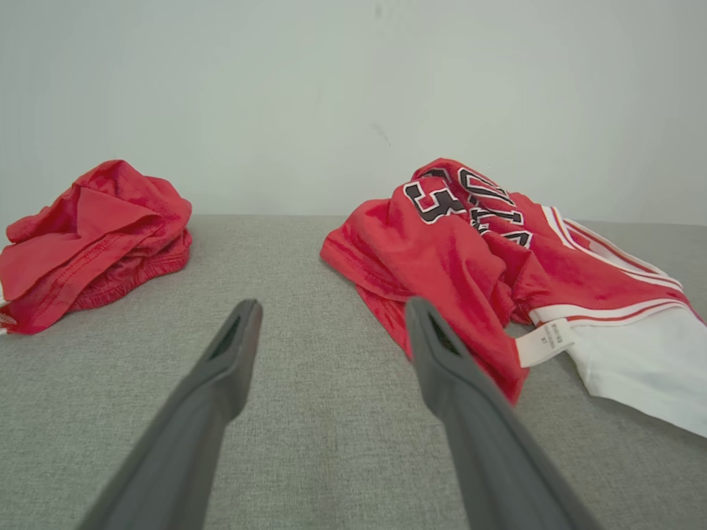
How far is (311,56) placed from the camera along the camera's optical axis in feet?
1.727

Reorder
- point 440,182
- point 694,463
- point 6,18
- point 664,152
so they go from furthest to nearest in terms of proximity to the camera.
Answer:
point 664,152 → point 6,18 → point 440,182 → point 694,463

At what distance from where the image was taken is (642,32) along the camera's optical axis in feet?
1.928

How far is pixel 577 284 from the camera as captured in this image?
0.301 meters

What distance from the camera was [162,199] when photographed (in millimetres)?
303

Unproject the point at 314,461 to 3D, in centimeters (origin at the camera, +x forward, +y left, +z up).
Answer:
(18.9, 2.1, -10.1)

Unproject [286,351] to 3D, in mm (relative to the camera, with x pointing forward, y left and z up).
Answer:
(243, 46, -58)

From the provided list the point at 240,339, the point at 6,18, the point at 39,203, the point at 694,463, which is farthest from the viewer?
the point at 39,203

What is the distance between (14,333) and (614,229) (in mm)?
643

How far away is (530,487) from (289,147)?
1.953 feet

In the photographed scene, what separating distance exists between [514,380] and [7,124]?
29.68 inches

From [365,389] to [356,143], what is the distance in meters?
0.472

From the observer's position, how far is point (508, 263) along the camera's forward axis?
0.298 metres

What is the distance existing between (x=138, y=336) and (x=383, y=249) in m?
0.188

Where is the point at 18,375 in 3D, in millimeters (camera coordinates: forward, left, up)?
(213, 217, -72)

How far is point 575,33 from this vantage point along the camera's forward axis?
57.2cm

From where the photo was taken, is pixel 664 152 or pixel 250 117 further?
pixel 664 152

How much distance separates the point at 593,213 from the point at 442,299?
0.670m

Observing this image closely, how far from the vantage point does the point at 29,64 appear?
1.538 feet

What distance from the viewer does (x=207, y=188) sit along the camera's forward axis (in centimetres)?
60.5

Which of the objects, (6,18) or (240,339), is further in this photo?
(6,18)

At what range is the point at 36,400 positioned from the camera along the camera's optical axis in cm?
19.9

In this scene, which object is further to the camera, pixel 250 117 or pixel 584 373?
pixel 250 117
